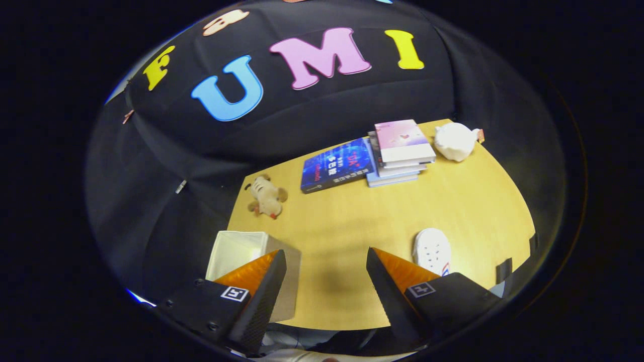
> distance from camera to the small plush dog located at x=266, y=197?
roughly 58.5 centimetres
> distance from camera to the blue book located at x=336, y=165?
roughly 56.7 centimetres
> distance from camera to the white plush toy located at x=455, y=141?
roughly 38.1 centimetres
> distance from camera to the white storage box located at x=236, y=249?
roughly 43.1 centimetres
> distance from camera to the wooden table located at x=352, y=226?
roughly 44.5 centimetres
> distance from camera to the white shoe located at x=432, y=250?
roughly 28.6 centimetres
